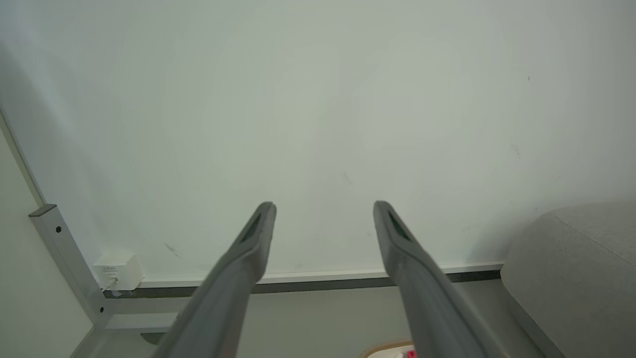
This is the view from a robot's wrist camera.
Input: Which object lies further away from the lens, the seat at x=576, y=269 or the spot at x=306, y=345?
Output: The spot at x=306, y=345.
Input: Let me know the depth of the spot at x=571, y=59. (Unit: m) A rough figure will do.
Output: 0.51 m.
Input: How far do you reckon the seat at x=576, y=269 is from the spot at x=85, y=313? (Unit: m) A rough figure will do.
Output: 1.04 m.
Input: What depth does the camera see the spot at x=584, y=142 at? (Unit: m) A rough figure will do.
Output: 0.59 m.
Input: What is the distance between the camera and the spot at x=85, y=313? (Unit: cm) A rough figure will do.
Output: 51 cm.
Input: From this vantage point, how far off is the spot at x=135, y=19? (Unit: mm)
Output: 438 mm.
